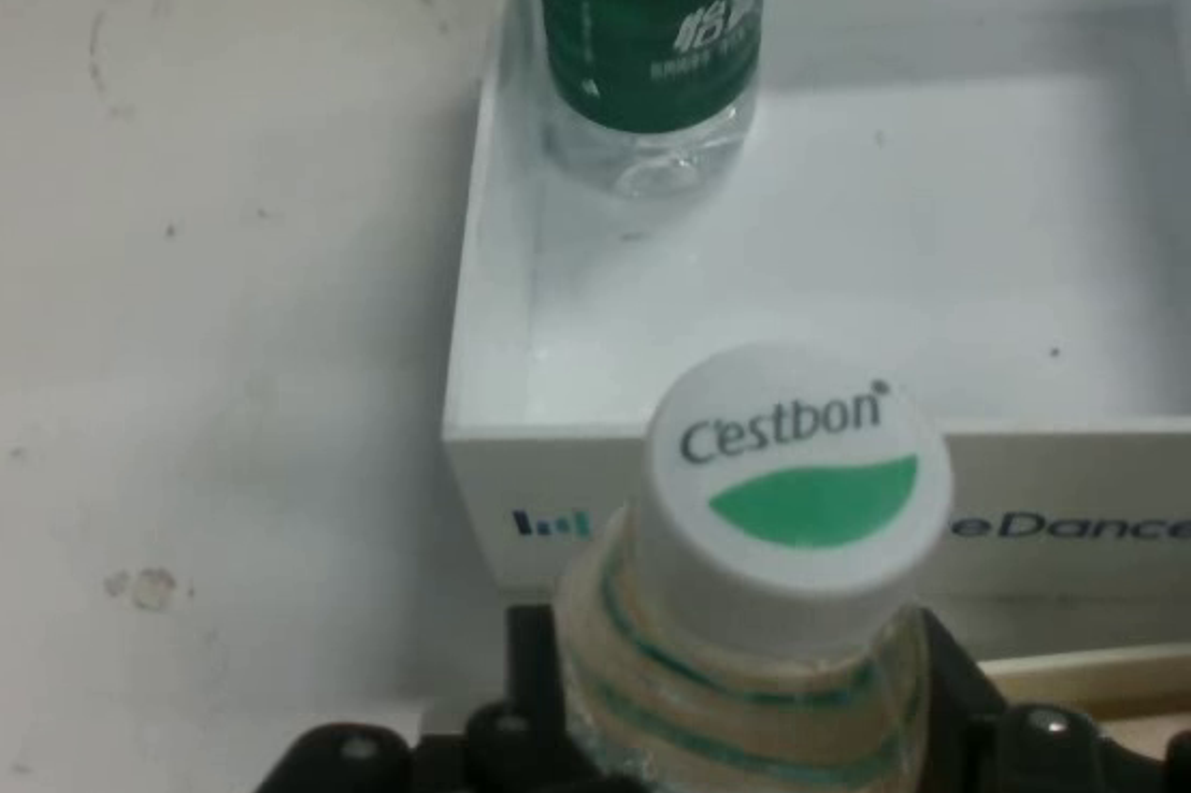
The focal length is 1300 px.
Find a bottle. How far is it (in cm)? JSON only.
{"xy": [648, 3], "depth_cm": 32.3}
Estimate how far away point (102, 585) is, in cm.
36.4
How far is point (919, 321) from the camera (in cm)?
36.3
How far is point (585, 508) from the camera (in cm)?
29.9
